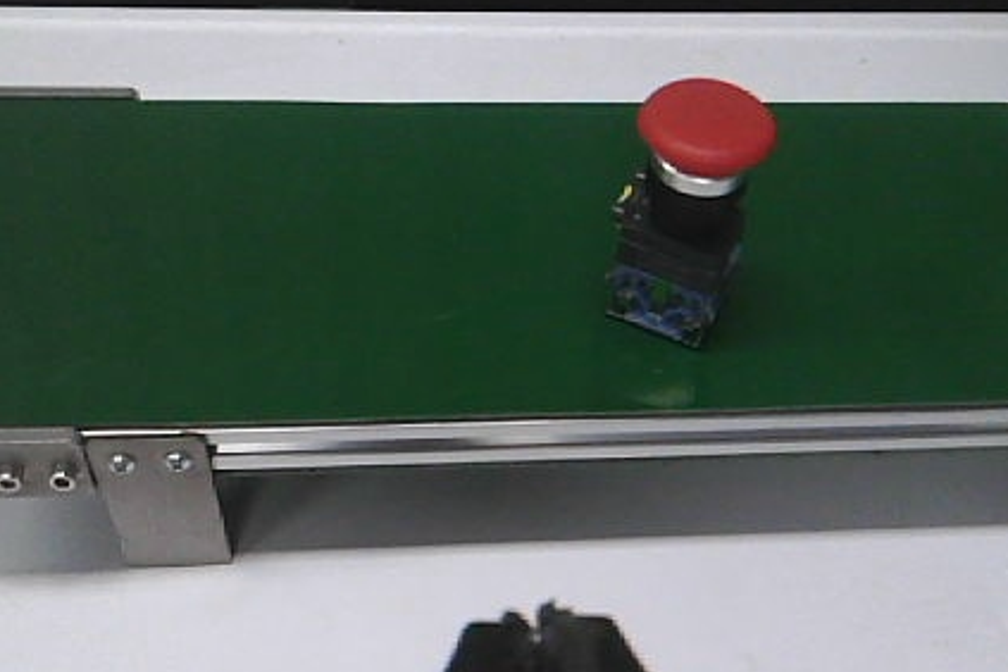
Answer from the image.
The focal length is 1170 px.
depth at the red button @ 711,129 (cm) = 33.4
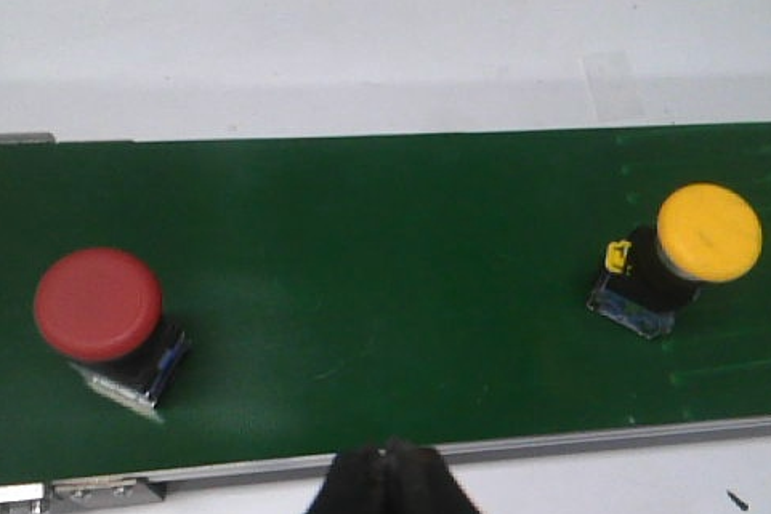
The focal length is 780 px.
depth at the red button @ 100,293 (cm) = 26.0
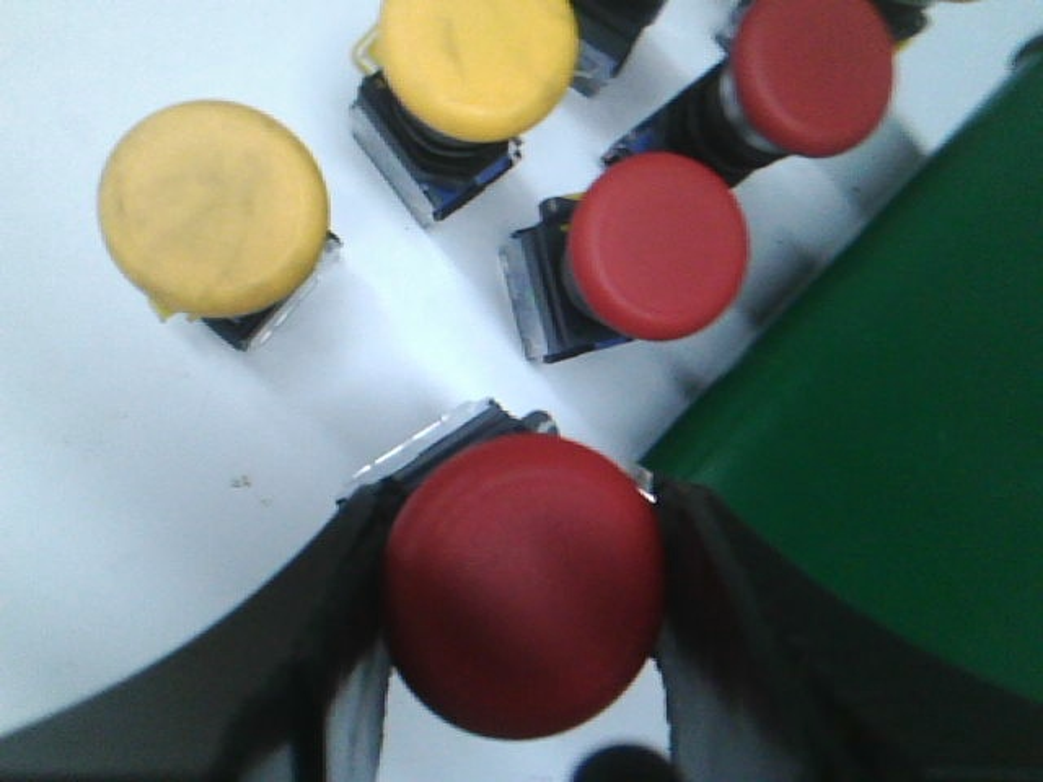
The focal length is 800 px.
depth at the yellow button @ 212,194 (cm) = 14.4
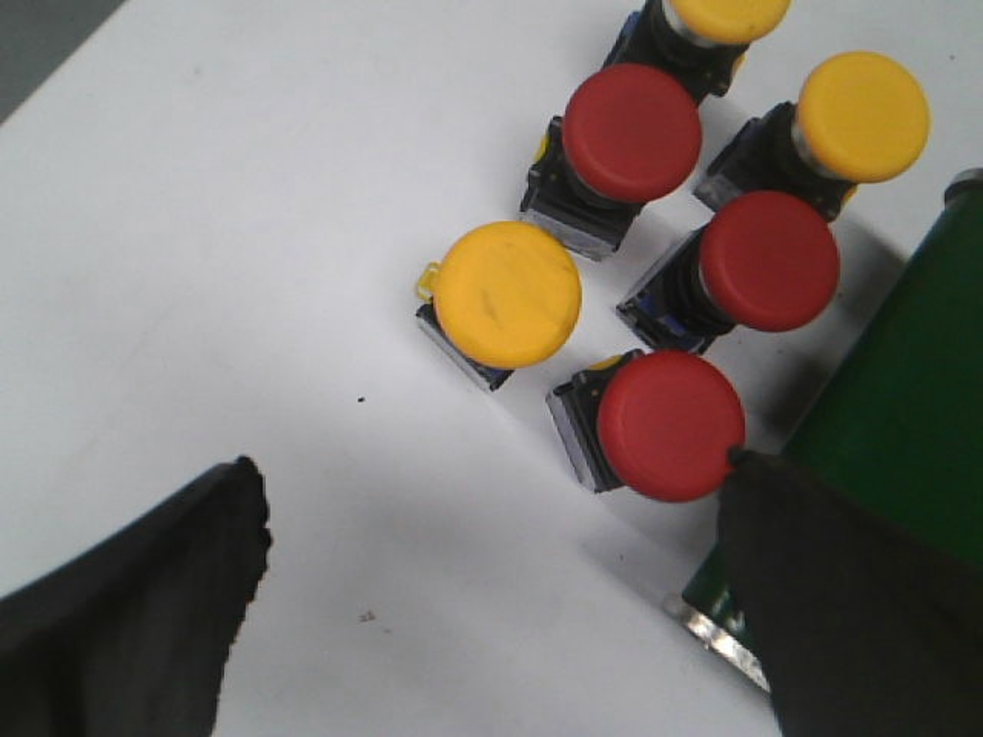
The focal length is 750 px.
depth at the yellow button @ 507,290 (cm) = 19.6
